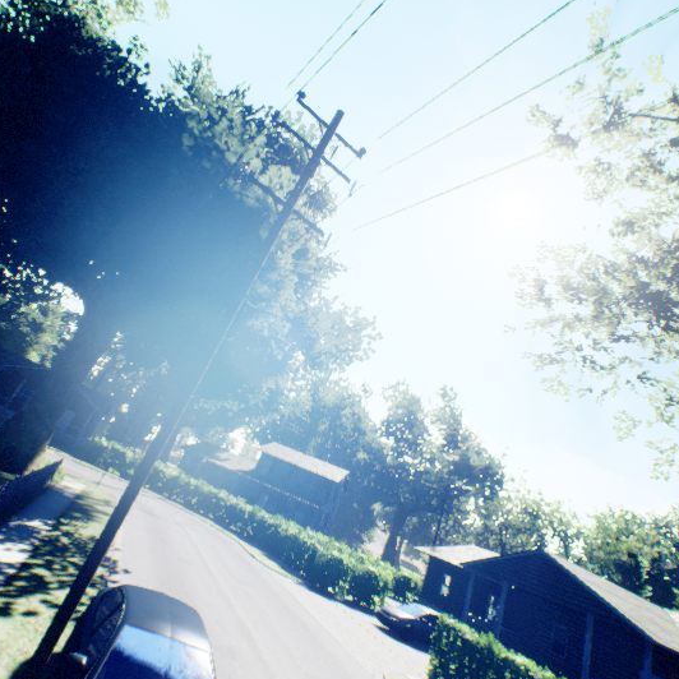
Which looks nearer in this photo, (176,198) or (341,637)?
(341,637)

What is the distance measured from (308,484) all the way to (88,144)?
164 feet

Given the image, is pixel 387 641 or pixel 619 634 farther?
pixel 619 634

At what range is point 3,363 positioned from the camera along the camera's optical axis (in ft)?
148

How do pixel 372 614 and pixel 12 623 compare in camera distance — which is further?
pixel 372 614

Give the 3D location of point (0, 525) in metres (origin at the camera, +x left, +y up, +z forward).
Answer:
(9.65, -5.24, 11.40)

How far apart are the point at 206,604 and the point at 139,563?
2.97 m

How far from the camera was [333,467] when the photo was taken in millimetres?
55751

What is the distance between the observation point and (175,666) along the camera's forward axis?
5293mm

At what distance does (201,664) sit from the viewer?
5568 mm

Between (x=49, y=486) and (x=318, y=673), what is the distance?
15.1m

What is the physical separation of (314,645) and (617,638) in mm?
19574

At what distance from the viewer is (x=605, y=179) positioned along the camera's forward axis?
618 inches

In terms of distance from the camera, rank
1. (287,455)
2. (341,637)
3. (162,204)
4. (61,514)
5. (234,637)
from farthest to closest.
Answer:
1. (287,455)
2. (162,204)
3. (341,637)
4. (61,514)
5. (234,637)

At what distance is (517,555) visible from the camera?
24.6 m

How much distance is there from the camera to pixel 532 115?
14636mm

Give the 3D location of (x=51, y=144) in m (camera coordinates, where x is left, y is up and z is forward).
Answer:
(10.73, 7.26, 14.32)

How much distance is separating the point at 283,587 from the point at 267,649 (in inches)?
383

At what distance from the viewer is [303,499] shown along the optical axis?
46.1m

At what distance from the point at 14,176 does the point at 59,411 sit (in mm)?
12008

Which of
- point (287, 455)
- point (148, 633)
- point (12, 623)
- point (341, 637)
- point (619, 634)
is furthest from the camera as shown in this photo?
point (287, 455)

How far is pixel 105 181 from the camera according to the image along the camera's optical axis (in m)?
16.2

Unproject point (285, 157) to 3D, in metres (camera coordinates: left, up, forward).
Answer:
(3.96, 13.09, 28.47)
